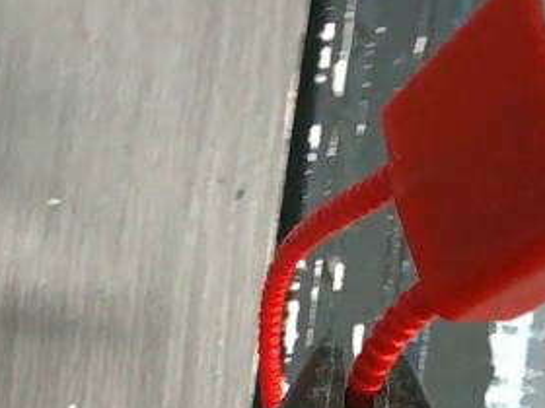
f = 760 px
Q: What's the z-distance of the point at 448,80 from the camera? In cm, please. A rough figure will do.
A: 9 cm
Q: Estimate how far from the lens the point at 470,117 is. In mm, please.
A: 85 mm
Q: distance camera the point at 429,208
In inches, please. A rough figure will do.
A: 4 in
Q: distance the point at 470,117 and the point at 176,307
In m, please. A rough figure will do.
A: 0.15 m
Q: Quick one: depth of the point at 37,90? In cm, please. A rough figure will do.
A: 20 cm
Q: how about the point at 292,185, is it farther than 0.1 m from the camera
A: Yes
